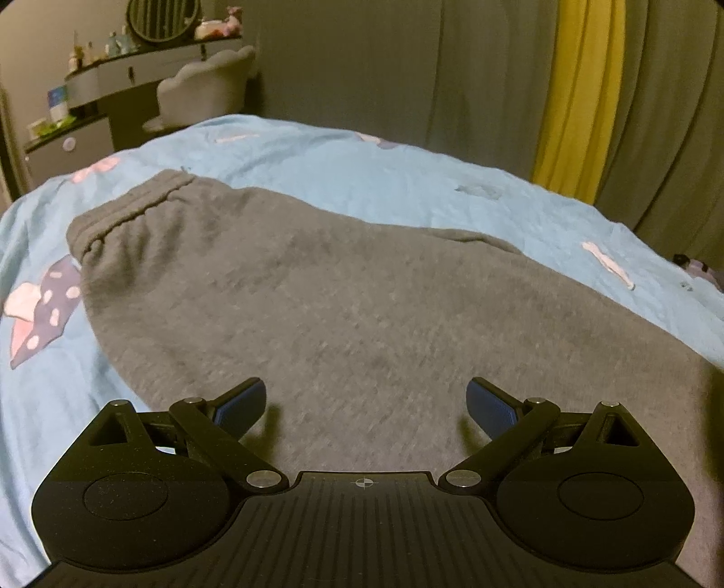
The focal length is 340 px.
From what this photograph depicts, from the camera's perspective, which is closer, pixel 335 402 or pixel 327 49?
pixel 335 402

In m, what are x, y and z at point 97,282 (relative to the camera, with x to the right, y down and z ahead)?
(-0.170, -0.012, 0.168)

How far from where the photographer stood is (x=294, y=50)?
3.653 feet

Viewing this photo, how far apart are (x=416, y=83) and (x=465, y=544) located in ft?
4.175

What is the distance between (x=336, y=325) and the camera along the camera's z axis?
206 millimetres

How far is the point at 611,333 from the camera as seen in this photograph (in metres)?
0.207

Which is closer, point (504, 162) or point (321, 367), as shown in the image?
point (321, 367)

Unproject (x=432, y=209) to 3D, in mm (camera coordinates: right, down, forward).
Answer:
(79, -103, 365)

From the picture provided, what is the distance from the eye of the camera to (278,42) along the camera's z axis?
1115mm

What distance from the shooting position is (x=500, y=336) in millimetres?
204

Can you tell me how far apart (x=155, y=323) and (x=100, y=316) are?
0.040 metres

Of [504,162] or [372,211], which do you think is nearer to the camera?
[372,211]

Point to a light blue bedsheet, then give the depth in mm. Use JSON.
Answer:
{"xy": [407, 181], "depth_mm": 416}

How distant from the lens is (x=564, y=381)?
7.16 inches

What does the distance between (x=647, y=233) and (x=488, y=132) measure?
0.690 m

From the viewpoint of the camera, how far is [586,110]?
0.744 metres

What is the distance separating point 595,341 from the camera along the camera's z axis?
202mm

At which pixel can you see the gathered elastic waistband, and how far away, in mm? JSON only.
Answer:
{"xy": [131, 213], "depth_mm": 208}

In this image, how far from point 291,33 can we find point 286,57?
11.9 centimetres
